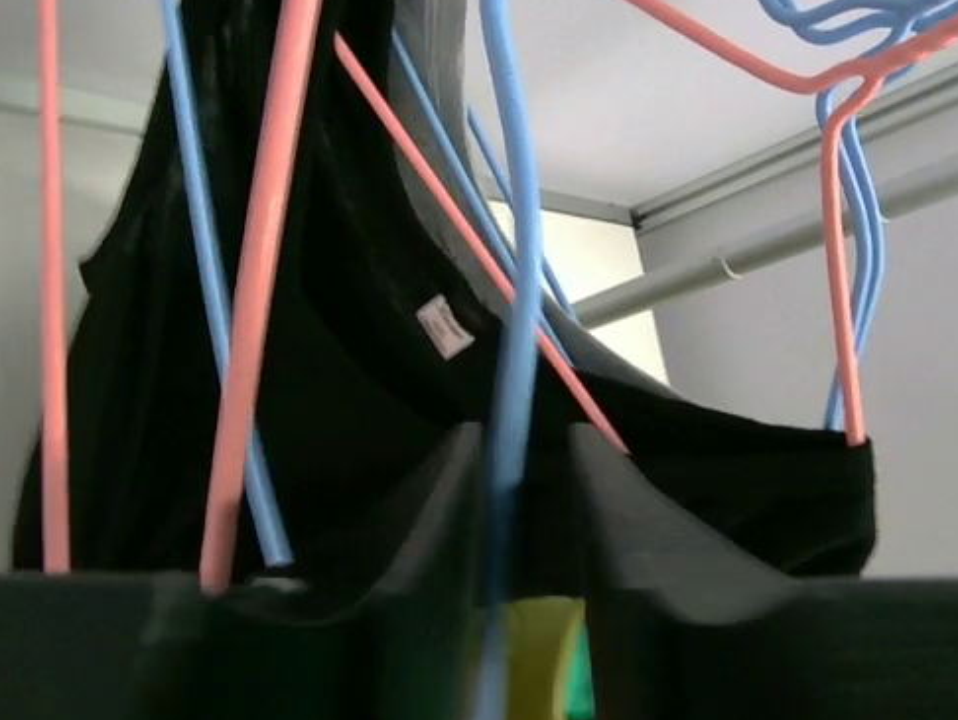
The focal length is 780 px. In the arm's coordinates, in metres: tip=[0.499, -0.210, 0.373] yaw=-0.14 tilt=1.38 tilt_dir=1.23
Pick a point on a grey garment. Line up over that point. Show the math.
Grey garment: at (430, 4)
Going straight down, the gripper lands at: (12, 584)
Offset right in the picture ≈ 0.010 m
Offset up in the picture ≈ 0.164 m
Picture right, in the arm's axes = (cos(yaw), sin(yaw)) = (cos(-0.14), sin(-0.14)) = (0.990, -0.140)
Picture up, in the arm's axes = (-sin(yaw), cos(yaw)) = (0.140, 0.990)
Move = offset right · picture right + offset up · picture up = 0.010 · (0.990, -0.140) + 0.164 · (0.140, 0.990) = (0.033, 0.161) m
Target = tip + move = (0.499, -0.210) + (0.033, 0.161) = (0.532, -0.049) m
Distance to move = √(0.033² + 0.161²) = 0.164 m
Lined up before the move (within 0.02 m)? 0.164 ≥ 0.02, so no
